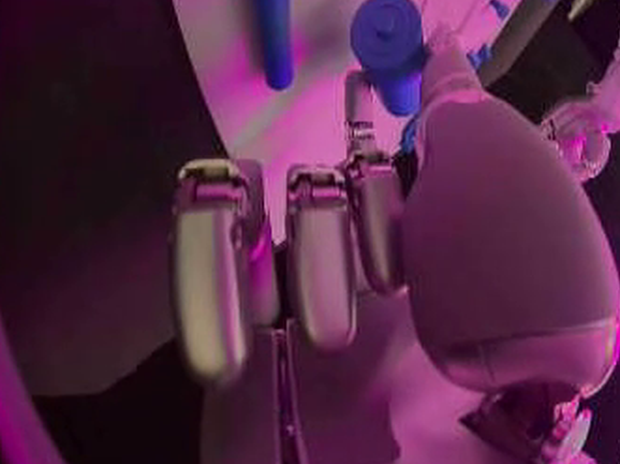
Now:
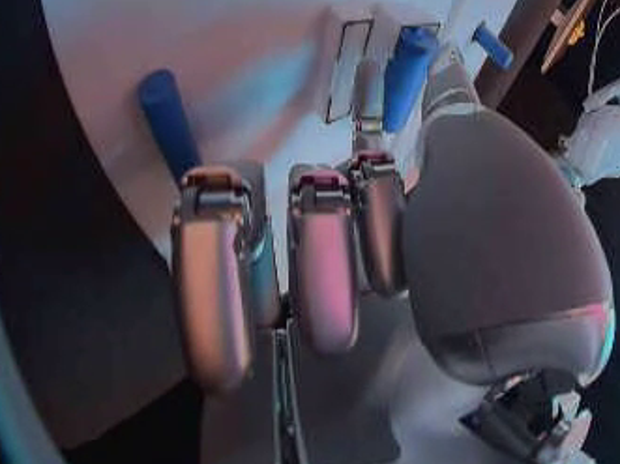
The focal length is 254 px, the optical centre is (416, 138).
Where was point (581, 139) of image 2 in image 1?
[610, 86]
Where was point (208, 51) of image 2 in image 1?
out of view
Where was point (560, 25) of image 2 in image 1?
out of view
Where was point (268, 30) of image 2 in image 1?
out of view
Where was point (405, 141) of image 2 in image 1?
hidden
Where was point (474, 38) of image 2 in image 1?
out of view
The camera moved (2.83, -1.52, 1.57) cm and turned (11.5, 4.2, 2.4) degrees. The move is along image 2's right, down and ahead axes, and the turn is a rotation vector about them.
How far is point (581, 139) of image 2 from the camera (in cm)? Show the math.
In image 1: (610, 86)
Lens distortion: too large to triangulate
Estimated depth ≈ 31.2 cm
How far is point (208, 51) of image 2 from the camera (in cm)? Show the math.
In image 1: out of view, so can't triangulate
Estimated depth ≈ 7.5 cm
